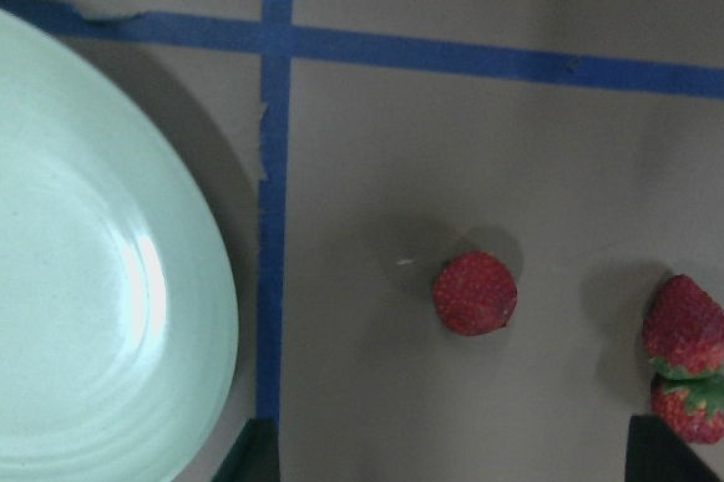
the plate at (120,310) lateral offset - left: 11.8 cm
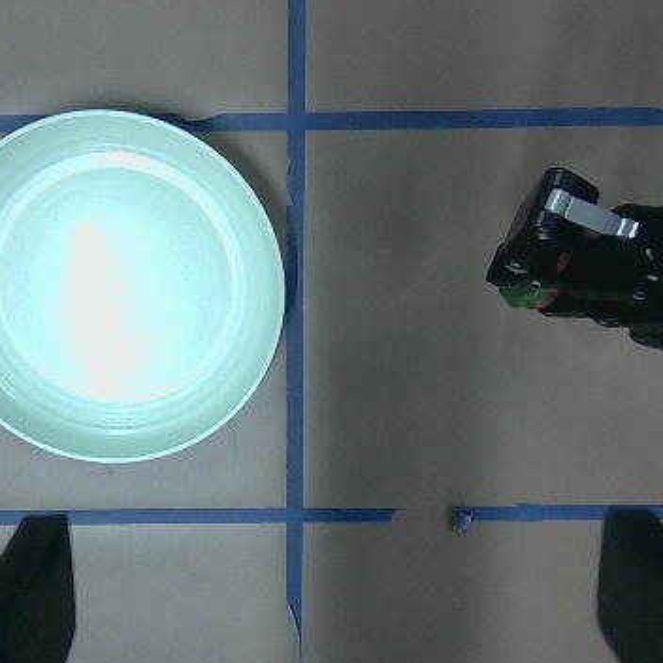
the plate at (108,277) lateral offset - left: 11.2 cm
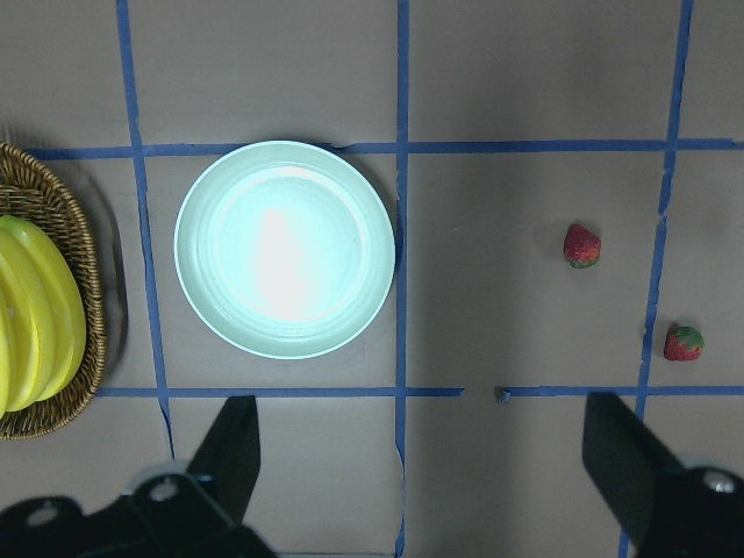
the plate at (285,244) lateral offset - left: 10.7 cm
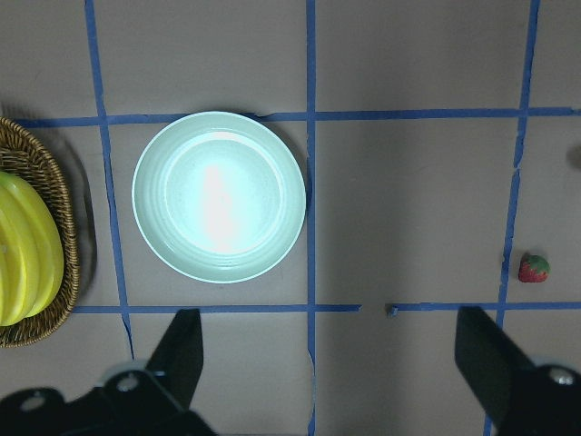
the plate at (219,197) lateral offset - left: 11.1 cm
